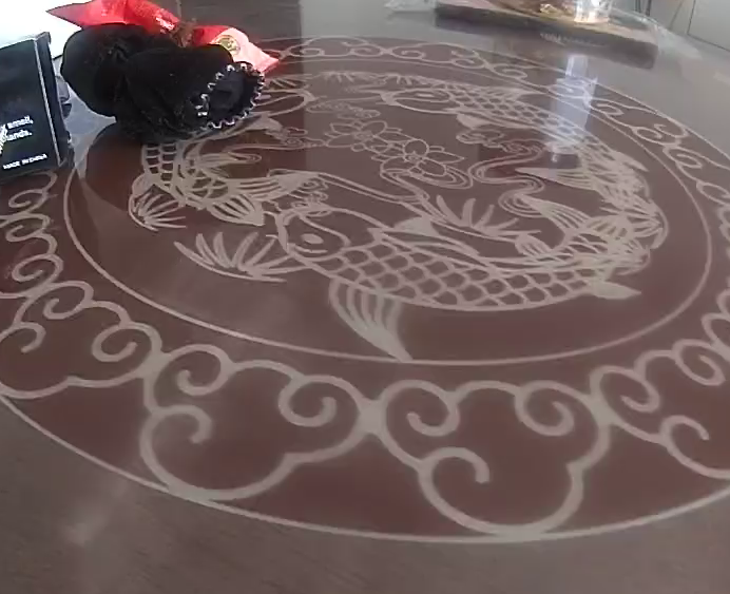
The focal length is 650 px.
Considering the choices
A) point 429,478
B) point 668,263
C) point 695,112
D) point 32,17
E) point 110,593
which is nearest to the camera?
point 110,593

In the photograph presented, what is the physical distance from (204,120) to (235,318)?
0.377 ft

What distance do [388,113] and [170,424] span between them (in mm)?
193

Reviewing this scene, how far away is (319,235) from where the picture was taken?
210 mm

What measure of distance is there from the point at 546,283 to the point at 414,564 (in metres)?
0.104

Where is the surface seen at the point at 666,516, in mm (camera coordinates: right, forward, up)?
(70, 131, -46)

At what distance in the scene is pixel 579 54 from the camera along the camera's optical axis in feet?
1.316

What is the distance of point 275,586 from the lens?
4.59 inches

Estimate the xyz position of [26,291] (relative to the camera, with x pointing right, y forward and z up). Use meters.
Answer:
(-0.108, 0.191, 0.007)

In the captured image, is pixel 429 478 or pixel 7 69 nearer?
pixel 429 478

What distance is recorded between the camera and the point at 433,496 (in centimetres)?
13.4

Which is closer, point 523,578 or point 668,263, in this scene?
point 523,578

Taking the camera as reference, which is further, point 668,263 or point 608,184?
point 608,184

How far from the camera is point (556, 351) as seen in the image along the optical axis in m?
0.171

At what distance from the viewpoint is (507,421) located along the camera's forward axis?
15.1cm

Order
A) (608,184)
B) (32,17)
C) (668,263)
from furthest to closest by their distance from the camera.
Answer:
(32,17)
(608,184)
(668,263)

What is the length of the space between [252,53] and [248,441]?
0.845 ft

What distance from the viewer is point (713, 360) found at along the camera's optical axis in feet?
0.568

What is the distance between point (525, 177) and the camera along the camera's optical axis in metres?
0.249

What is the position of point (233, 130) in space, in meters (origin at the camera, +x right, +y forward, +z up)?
(-0.056, 0.277, 0.076)

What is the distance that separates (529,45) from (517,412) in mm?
327

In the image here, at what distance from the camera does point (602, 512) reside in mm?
131

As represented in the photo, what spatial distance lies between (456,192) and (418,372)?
95mm
